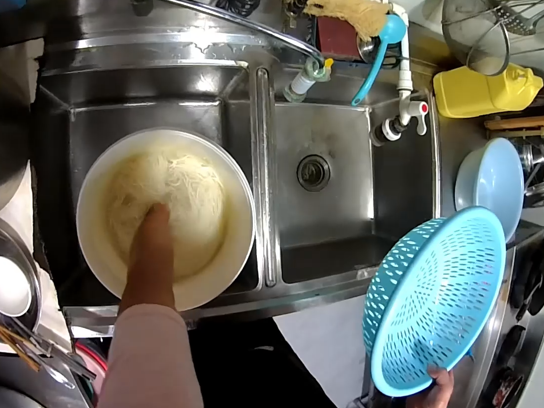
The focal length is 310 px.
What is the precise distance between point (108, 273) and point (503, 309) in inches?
58.24

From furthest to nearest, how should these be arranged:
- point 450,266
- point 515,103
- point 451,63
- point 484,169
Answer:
point 484,169, point 451,63, point 515,103, point 450,266

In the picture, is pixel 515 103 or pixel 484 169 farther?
pixel 484 169

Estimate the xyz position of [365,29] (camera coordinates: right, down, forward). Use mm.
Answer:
(162, -301, 448)

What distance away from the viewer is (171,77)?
0.749m

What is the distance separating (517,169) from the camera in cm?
75.1

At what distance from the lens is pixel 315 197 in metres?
0.968

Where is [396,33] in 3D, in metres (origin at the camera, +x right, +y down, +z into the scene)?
(0.230, -0.315, 0.467)

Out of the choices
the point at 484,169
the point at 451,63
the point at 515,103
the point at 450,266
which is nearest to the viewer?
the point at 450,266

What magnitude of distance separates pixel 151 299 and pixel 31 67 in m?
0.501

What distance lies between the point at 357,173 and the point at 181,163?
1.978 feet

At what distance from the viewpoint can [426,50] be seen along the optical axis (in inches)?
28.12

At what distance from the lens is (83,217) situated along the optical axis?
428 mm

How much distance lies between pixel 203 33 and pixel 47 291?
0.590 metres

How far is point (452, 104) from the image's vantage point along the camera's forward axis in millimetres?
679

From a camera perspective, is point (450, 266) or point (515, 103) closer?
point (450, 266)

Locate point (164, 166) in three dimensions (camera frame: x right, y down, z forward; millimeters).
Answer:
(-224, -76, 607)

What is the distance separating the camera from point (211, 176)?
0.648m

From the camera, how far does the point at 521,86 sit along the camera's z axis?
1.545 ft

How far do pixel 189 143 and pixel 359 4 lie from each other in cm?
43.3

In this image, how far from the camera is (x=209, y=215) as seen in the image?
62.9 centimetres

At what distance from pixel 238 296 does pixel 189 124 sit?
47.1 centimetres
